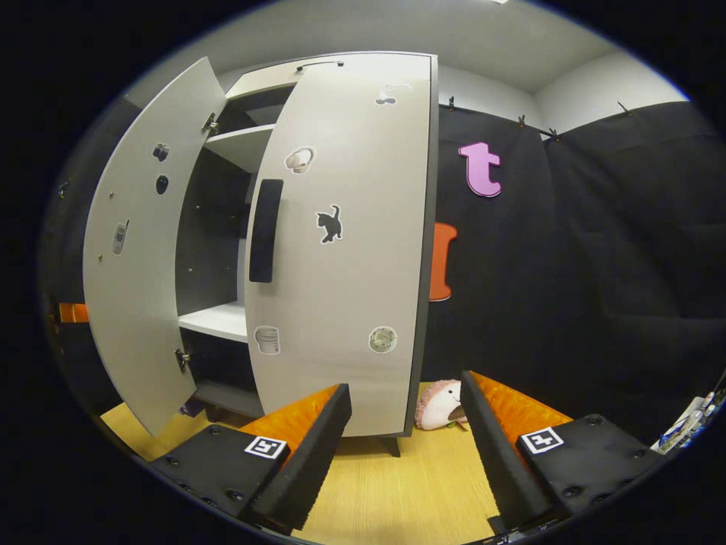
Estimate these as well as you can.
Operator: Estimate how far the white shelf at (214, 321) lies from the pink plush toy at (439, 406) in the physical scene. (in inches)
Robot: 23.5 inches
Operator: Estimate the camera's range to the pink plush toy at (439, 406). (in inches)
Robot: 21.1 inches
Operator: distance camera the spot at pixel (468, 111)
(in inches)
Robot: 33.7 inches
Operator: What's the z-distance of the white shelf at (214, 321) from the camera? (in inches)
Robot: 17.2 inches
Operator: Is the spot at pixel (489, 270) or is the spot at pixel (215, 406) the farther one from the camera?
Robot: The spot at pixel (489, 270)
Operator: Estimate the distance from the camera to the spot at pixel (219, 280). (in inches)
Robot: 23.4 inches
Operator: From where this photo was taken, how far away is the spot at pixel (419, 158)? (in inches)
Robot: 14.0 inches
